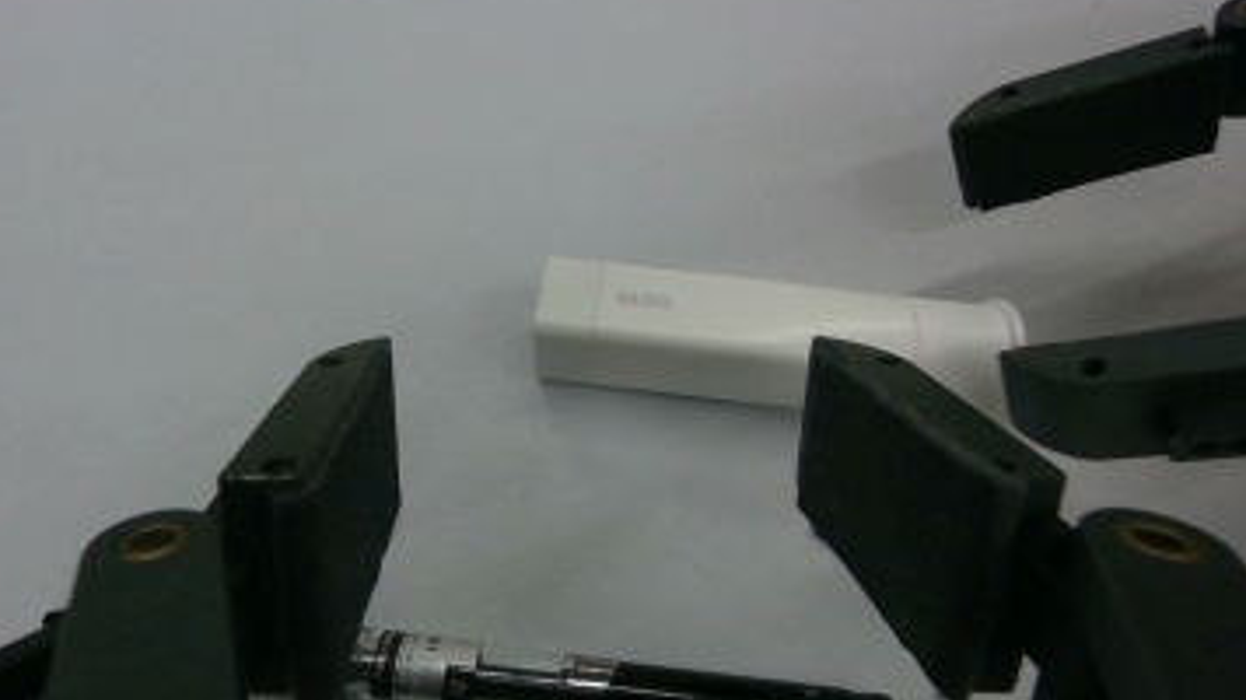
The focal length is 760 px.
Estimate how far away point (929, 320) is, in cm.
14.1
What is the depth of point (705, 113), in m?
0.210
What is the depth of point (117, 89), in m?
0.216
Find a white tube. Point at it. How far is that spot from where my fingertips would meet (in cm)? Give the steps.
Where the fingertips would meet: at (604, 390), depth ≈ 11.4 cm
White tube: at (638, 330), depth ≈ 14.6 cm
Forward = object depth − fingertip depth = 14.6 − 11.4 = 3.2 cm
Right of the fingertips ≈ 0.9 cm
Down from the fingertips ≈ -0.9 cm
Distance = √(forward² + right² + down²) = √(3.2² + 0.9² + (-0.9)²) = 3.4 cm
